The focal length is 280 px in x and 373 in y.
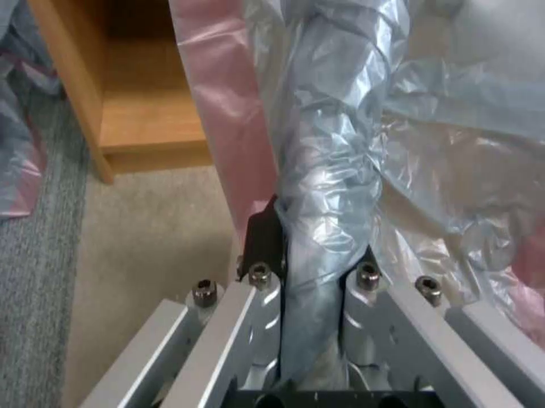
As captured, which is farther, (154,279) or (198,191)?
(198,191)

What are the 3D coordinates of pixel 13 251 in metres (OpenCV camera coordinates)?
(-0.378, 0.050, 0.399)

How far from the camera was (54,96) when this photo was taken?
51.3cm

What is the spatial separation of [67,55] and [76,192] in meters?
0.19

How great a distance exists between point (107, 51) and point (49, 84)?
117mm

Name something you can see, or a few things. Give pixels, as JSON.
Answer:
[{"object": "garbage bag", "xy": [329, 170]}, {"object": "pink band", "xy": [227, 114]}]

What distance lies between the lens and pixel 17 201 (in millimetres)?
416

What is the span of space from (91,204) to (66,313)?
0.13 meters

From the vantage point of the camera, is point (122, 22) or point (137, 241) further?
point (122, 22)

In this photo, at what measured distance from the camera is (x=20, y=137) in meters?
0.44

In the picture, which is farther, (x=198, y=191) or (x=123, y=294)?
(x=198, y=191)

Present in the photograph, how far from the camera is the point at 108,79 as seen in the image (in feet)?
1.53

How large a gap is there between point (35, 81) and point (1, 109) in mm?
98

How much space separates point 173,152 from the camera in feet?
1.53

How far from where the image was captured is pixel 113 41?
505mm

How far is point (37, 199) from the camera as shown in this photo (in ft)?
1.43

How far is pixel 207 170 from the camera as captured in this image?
509 mm

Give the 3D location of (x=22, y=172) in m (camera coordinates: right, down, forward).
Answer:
(-0.393, -0.039, 0.429)
